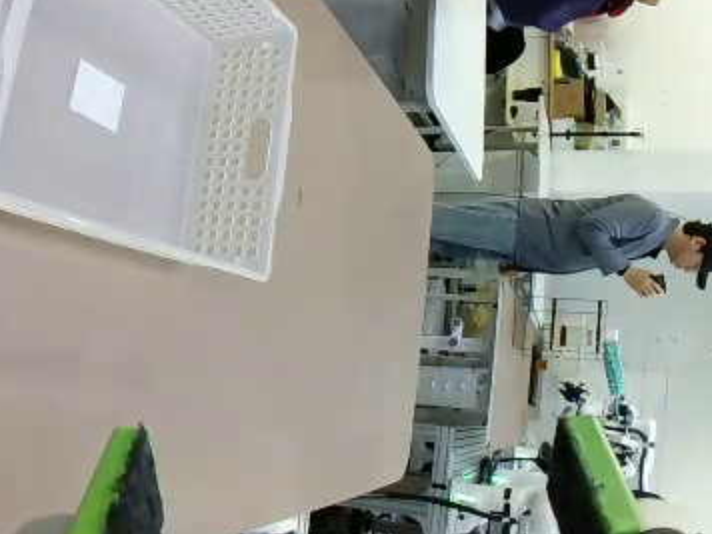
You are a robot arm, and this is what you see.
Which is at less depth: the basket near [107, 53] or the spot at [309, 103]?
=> The basket near [107, 53].
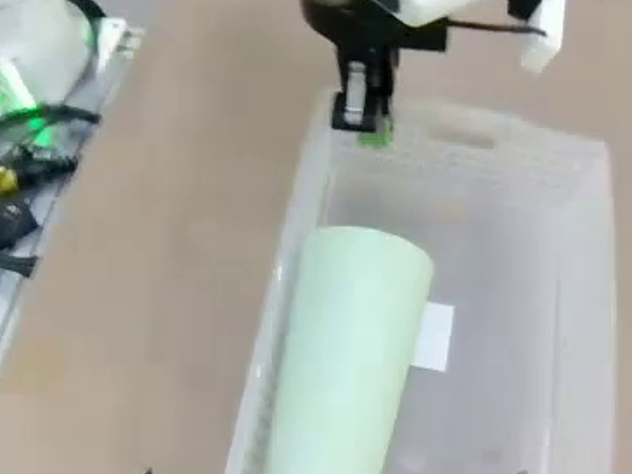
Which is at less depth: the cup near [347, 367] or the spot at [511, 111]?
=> The cup near [347, 367].
